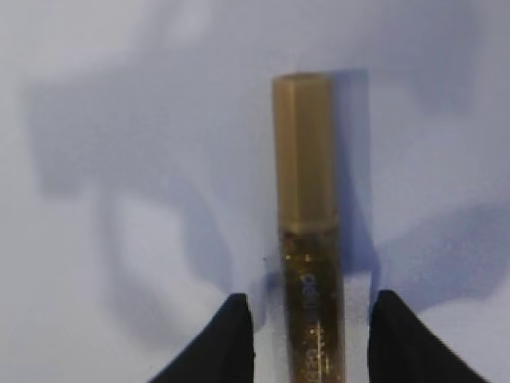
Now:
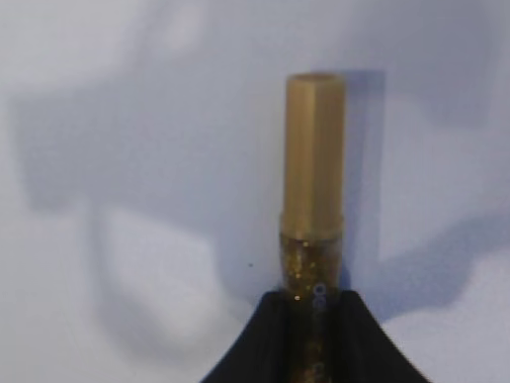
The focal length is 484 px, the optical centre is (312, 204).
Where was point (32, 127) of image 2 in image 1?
[54, 126]
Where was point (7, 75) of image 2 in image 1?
[31, 77]
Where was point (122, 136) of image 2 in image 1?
[139, 133]
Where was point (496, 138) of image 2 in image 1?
[497, 131]
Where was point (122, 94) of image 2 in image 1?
[139, 94]
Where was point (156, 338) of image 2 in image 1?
[172, 329]
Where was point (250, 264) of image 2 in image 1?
[261, 256]
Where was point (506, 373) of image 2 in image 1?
out of view
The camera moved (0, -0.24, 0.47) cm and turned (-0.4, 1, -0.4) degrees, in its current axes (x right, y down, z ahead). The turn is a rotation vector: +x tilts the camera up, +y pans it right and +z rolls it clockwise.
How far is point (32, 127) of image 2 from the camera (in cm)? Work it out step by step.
Same point in image 1: (54, 126)
Lens distortion: small
Corrected for the turn = (54, 126) rotated by (0.4, -1, 0.4) degrees = (43, 120)
Shift in x = 43 - 32 = 11 px
Pixels from centre = 43 - 312 = -269 px
Depth = (focal length * move right - pixels from centre * move ahead) / shift = (484 * 0 - (-269) * 0.47) / 11 = (0 - (-126.43)) / 11 = 126.43 / 11 = 11.5 cm
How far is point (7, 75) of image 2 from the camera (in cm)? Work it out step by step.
Same point in image 1: (31, 77)
Lens distortion: small
Corrected for the turn = (31, 77) rotated by (0.4, -1, 0.4) degrees = (20, 70)
Shift in x = 20 - 7 = 13 px
Pixels from centre = 20 - 312 = -292 px
Depth = (focal length * move right - pixels from centre * move ahead) / shift = (484 * 0 - (-292) * 0.47) / 13 = (0 - (-137.24)) / 13 = 137.24 / 13 = 10.6 cm
